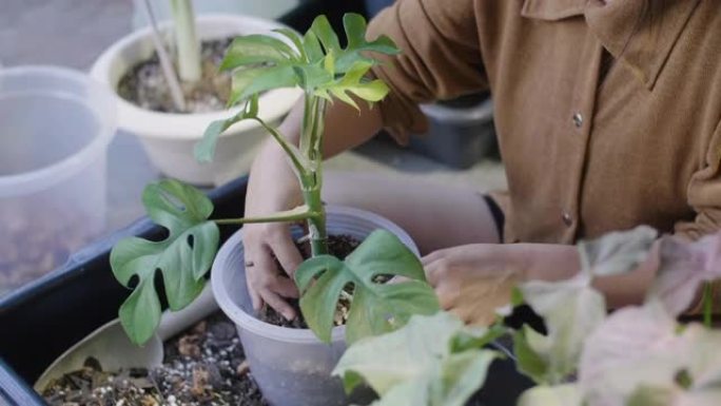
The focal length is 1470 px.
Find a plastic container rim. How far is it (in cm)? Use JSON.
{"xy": [268, 327], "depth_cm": 138.8}
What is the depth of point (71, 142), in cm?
208.7
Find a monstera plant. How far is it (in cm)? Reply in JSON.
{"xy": [307, 162], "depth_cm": 134.3}
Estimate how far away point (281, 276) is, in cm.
145.8
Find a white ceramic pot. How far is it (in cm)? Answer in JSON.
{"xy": [190, 127], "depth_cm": 197.9}
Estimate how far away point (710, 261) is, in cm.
102.5
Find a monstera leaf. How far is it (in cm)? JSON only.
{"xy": [307, 62], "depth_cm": 129.8}
